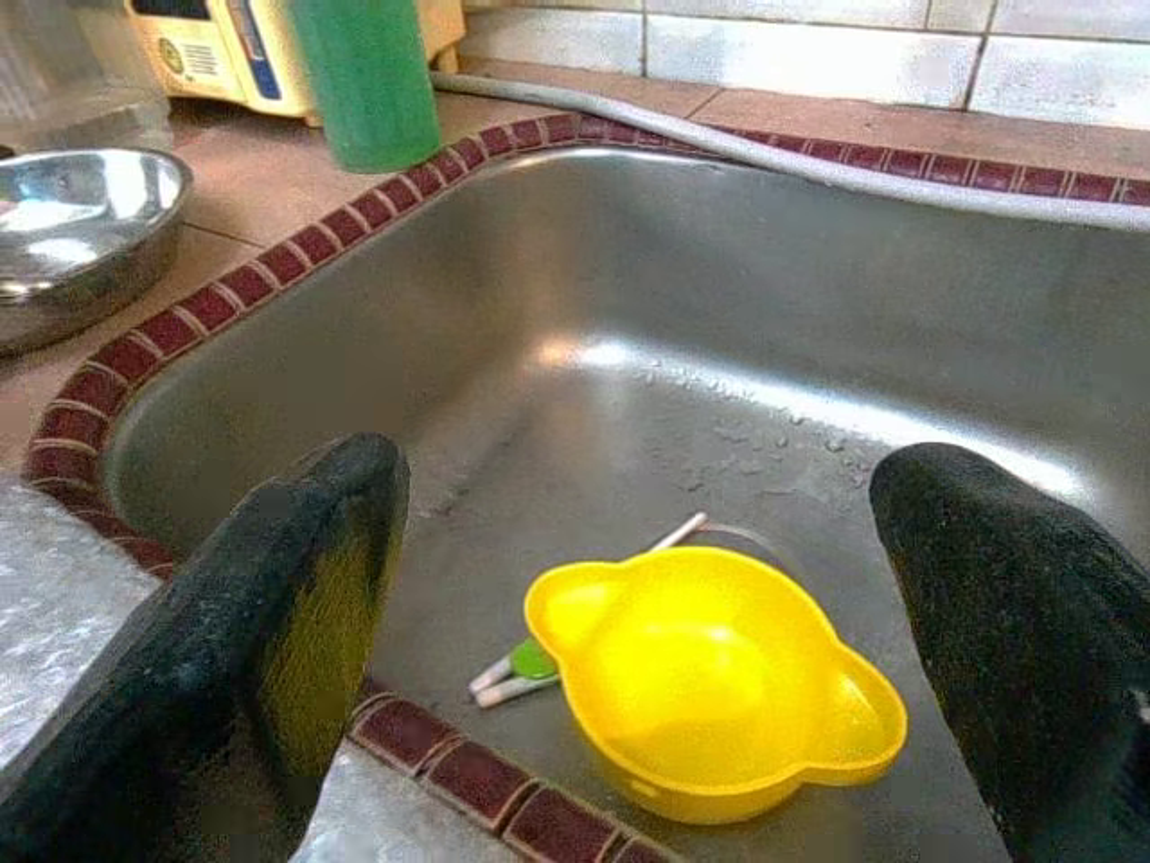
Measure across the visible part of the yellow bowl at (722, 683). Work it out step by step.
True size ≈ 10.0 cm
Endpoints: (677, 546), (764, 811)
Apparent size = √((764 - 677)² + (811 - 546)²) = 279 px
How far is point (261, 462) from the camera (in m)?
0.318
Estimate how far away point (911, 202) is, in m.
0.325
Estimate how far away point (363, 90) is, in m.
0.344
